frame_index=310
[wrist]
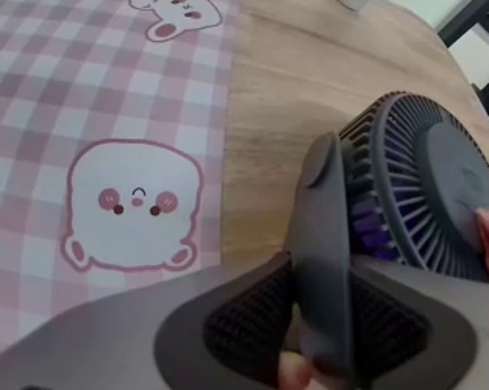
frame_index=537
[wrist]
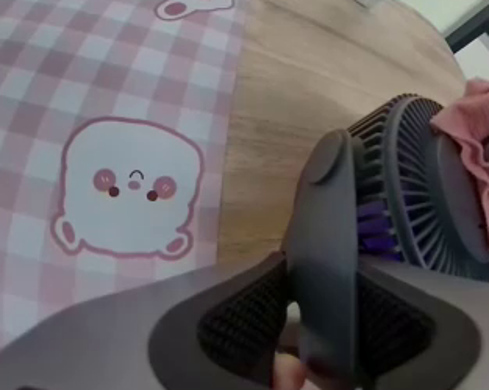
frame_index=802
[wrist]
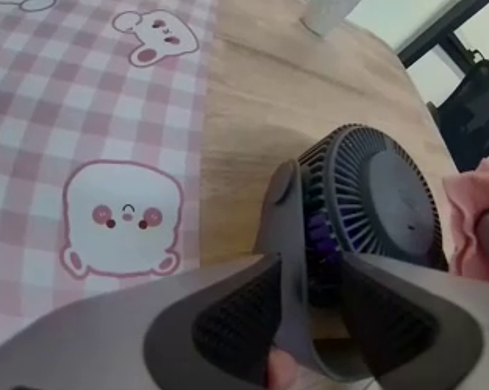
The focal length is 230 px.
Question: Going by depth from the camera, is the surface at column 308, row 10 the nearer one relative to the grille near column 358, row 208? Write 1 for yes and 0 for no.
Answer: 0

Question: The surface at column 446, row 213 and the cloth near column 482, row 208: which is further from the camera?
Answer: surface at column 446, row 213

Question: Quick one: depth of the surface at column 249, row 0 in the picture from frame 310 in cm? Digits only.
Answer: 22.0

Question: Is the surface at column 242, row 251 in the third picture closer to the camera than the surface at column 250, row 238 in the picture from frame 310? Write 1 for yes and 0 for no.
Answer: 0

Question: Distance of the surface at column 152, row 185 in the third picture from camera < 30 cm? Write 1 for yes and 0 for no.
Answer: 1

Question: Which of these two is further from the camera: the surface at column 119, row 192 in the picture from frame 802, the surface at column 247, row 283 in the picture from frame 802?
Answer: surface at column 119, row 192 in the picture from frame 802

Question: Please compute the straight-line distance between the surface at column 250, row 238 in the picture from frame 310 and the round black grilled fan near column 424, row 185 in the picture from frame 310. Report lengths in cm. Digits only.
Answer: 10.4

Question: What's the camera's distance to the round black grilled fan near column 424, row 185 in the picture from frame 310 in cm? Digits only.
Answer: 9.0

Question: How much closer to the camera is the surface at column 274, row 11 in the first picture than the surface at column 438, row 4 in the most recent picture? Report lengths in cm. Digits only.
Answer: 38.9

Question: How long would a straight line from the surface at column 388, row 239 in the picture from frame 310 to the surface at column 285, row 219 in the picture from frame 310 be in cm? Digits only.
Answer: 8.2

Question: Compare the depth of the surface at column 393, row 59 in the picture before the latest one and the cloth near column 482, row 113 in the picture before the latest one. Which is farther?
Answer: surface at column 393, row 59 in the picture before the latest one

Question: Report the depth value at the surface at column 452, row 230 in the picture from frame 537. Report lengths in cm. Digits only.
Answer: 8.3

